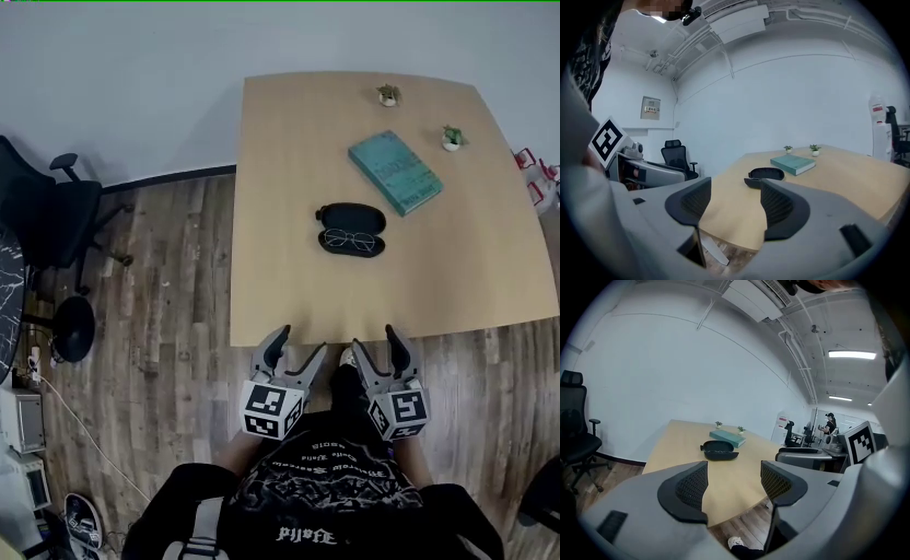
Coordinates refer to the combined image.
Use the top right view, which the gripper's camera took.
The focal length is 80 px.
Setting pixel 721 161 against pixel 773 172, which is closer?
pixel 773 172

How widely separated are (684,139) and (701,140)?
2.141 feet

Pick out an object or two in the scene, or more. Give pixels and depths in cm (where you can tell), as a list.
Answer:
- book (792, 163): 39.9 cm
- case (763, 176)

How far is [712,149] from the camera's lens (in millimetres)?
1474

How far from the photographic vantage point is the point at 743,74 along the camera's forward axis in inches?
46.25

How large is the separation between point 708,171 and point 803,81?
7.251ft

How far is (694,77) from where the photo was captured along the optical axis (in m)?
1.692

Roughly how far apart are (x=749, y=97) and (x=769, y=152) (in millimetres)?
842

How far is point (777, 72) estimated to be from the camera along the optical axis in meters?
0.949

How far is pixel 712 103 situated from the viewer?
1445 mm

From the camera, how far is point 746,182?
32.7 centimetres

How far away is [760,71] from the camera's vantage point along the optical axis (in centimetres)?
104.8

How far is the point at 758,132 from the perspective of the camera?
3.666 ft

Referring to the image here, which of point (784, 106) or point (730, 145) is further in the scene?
point (730, 145)

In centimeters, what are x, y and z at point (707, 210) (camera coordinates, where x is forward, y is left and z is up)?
(20.9, 8.8, -23.9)

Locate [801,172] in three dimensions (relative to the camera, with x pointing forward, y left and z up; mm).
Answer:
(327, -333, -178)

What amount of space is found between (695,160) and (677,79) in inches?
98.35

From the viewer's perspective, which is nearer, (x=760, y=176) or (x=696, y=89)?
(x=760, y=176)
